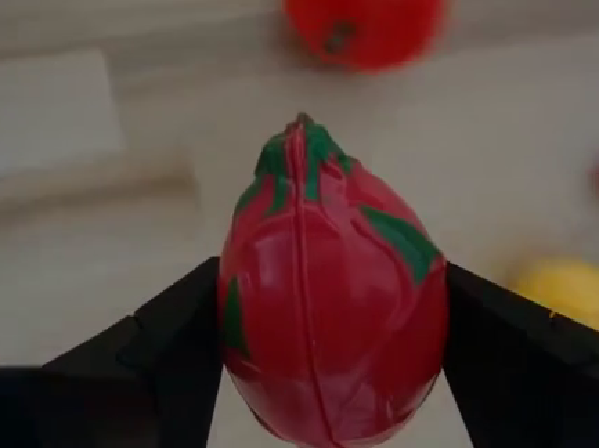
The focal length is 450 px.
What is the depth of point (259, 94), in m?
0.19
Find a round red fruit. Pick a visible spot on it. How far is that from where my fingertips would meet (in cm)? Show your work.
Where the fingertips would meet: at (328, 284), depth: about 11.0 cm
Round red fruit: at (367, 2), depth: about 14.4 cm
Forward = object depth - fingertip depth = 14.4 - 11.0 = 3.4 cm
Right of the fingertips: about 1.6 cm
Down from the fingertips: about -8.5 cm
Total distance = sqrt(forward^2 + right^2 + down^2) = sqrt(3.4^2 + 1.6^2 + (-8.5)^2) = 9.3 cm
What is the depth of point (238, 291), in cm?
8.1
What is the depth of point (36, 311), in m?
0.19
